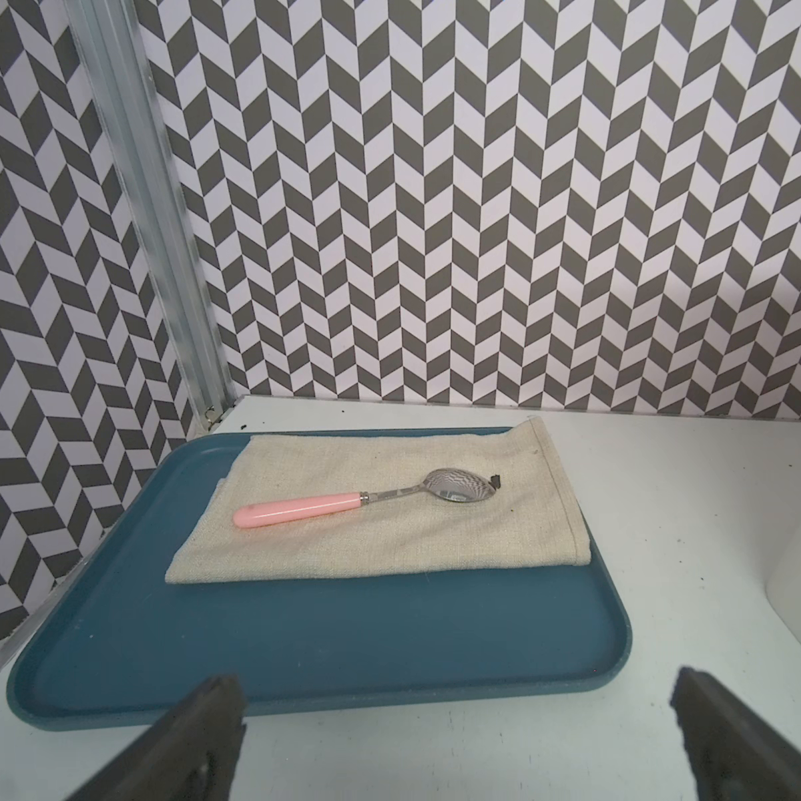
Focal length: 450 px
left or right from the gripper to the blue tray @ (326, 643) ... Left
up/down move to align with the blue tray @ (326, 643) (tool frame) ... Down 4.8 inches
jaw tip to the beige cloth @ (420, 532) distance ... 7.9 inches
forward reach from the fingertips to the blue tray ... 4.2 inches
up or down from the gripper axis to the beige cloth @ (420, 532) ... Down
